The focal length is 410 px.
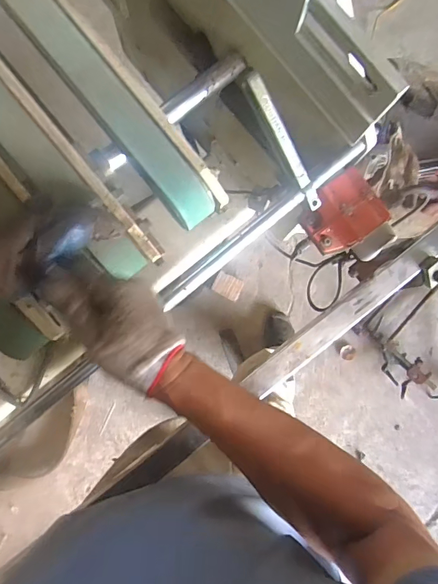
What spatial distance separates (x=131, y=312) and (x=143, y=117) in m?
0.242

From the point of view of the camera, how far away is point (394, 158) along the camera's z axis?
2.746ft

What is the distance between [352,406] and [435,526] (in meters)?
0.449

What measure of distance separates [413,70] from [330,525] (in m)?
0.949

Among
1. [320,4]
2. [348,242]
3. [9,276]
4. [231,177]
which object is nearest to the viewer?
[9,276]

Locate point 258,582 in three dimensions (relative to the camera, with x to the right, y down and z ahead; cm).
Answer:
(2.4, 17.7, 25.1)

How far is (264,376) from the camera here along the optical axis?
1.582 ft

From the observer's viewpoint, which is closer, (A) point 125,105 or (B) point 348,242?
(A) point 125,105

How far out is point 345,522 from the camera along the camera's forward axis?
0.325 meters

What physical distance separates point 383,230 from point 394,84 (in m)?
0.211

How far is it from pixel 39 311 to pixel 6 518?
1.184 m

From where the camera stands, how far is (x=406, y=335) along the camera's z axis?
1.314 metres

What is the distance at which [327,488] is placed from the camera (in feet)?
1.077

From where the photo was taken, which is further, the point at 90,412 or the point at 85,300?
the point at 90,412

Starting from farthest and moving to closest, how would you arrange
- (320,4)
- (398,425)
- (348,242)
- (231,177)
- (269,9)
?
(398,425), (231,177), (348,242), (269,9), (320,4)

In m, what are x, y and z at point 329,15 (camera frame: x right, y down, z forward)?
(0.101, -0.252, 0.376)

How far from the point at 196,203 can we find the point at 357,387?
1042mm

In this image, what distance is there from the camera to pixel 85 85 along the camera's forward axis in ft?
1.489

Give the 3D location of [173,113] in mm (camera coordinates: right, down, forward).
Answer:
(-65, -257, 593)

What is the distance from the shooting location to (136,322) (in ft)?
1.127

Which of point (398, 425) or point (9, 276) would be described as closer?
point (9, 276)

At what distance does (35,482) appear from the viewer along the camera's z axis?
127.4 cm

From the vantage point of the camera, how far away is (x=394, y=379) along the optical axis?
129.2 cm
